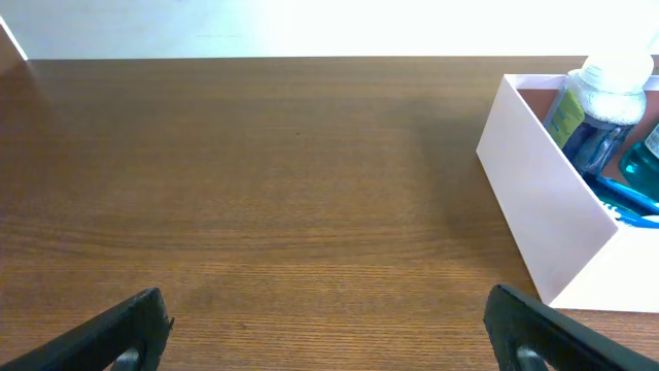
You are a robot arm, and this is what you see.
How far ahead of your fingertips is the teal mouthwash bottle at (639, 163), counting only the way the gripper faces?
0.237 meters forward.

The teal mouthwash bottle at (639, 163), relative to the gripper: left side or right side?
Right!

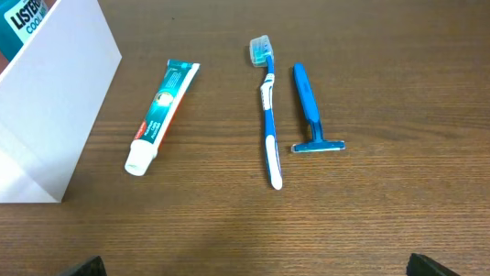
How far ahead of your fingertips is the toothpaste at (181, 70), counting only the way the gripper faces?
0.250 meters forward.

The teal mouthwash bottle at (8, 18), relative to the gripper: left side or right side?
Left!

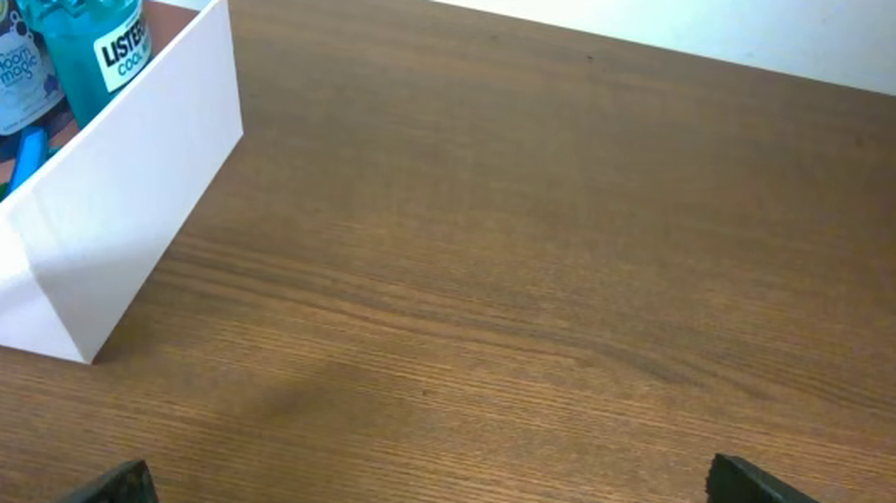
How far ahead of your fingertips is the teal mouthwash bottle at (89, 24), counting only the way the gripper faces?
0.185 meters forward.

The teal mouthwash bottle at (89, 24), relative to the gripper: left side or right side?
Left!

